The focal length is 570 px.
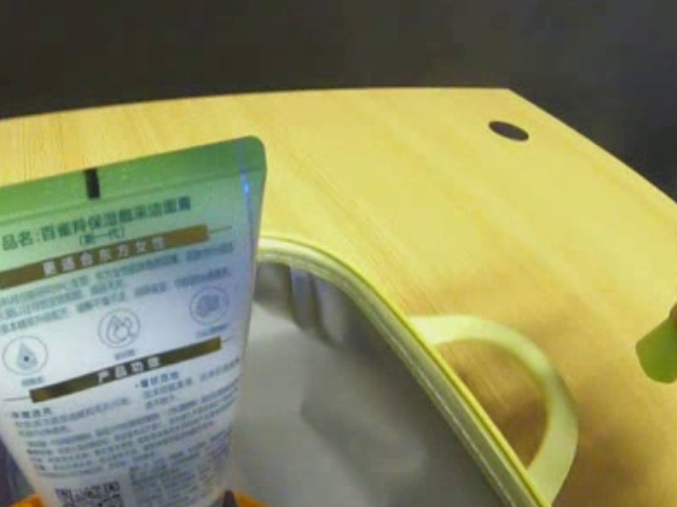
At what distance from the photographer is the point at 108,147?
0.526 metres

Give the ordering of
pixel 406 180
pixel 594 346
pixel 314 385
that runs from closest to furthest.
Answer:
pixel 314 385, pixel 594 346, pixel 406 180

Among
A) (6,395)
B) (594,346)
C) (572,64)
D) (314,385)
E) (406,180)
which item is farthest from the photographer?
(572,64)

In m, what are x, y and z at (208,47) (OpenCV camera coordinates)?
(-0.131, -0.263, 0.570)

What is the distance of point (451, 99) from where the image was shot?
763mm

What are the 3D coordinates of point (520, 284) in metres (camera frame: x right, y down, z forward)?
(0.162, 0.029, 0.468)

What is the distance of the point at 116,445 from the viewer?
3.17 inches

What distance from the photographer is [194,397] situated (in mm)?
85

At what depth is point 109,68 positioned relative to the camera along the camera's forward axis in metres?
0.536

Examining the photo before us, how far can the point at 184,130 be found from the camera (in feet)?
1.872

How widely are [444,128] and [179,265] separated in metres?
0.655

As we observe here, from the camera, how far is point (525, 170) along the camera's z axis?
0.637 m

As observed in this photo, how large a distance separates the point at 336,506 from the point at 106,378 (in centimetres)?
18.8

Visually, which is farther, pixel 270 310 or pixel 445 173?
pixel 445 173

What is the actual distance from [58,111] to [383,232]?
0.392 m

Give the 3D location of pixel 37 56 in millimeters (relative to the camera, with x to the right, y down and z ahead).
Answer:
(-298, -242, 482)

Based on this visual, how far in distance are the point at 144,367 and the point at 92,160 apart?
0.494 m

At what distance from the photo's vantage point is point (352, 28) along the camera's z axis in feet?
2.060

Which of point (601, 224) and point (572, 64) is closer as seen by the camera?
point (601, 224)

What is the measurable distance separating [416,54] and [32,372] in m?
0.724

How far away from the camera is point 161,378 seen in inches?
3.07

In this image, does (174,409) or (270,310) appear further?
(270,310)

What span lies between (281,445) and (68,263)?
0.209 meters
